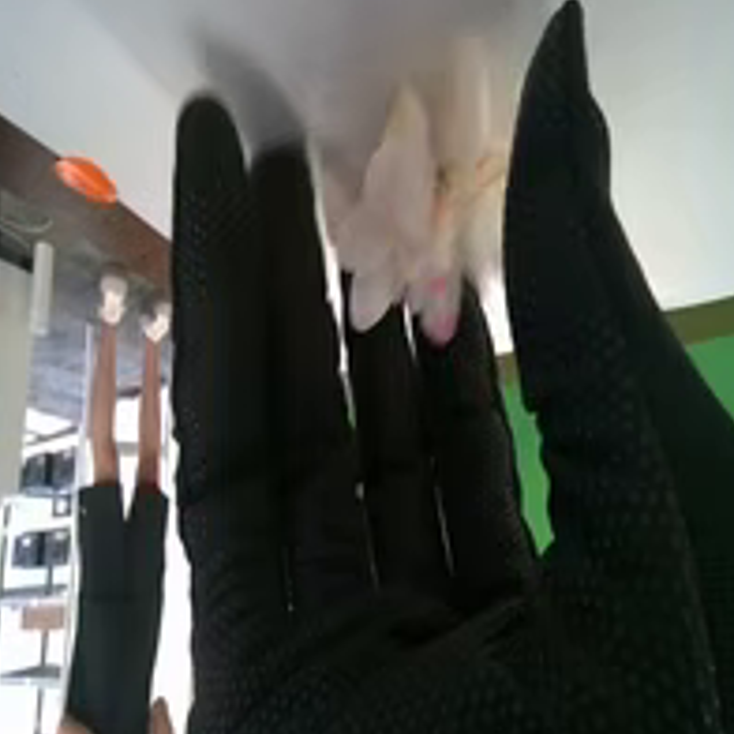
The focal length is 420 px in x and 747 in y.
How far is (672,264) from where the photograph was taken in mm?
190

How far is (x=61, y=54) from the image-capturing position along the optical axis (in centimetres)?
10.7

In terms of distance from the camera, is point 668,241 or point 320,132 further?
point 668,241

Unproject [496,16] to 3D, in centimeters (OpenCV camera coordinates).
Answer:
(3.2, -4.8, 10.1)

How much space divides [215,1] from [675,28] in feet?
0.379

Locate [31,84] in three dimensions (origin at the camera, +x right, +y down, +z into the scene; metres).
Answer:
(-0.087, -0.041, 0.114)

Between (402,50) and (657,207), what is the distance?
0.119m

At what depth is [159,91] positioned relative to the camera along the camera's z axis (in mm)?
115

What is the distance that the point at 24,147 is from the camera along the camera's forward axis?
13.1cm

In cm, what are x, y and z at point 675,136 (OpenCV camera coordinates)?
(10.2, -4.3, 13.3)

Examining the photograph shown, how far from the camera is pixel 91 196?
147 mm

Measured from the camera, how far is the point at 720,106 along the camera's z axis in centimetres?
12.4

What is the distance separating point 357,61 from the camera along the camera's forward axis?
0.356 feet

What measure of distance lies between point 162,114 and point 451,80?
8.0 cm

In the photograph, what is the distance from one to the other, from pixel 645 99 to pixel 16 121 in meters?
0.183

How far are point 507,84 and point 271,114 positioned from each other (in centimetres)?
6.5

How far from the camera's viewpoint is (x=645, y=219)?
16.5 cm

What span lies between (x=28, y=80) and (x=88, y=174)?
2.7cm

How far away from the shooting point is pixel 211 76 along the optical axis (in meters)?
0.111

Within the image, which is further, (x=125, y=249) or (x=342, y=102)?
(x=125, y=249)
